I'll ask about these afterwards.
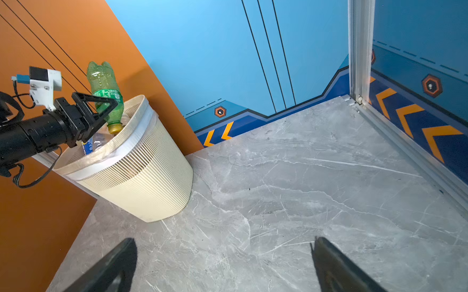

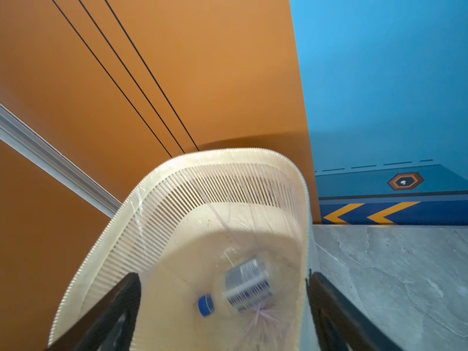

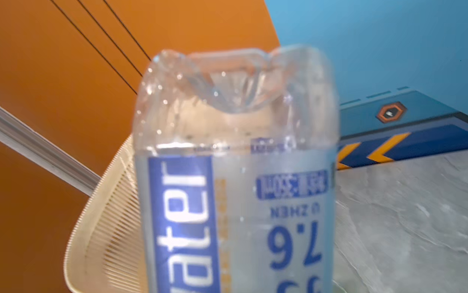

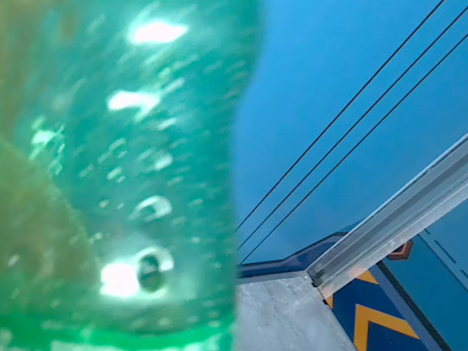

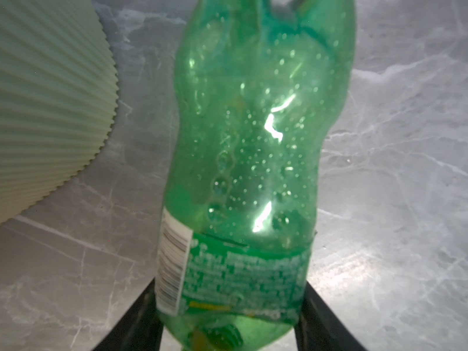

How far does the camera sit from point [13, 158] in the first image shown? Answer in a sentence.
Looking through the camera, point [13, 158] in the first image shown is about 265 mm away.
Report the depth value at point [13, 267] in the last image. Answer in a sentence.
Point [13, 267] in the last image appears at a camera distance of 121 mm.
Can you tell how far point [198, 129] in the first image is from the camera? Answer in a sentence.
Along the camera's viewing axis, point [198, 129] in the first image is 709 mm out.
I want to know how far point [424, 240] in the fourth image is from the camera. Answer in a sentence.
The camera sees point [424, 240] in the fourth image at a depth of 725 mm.
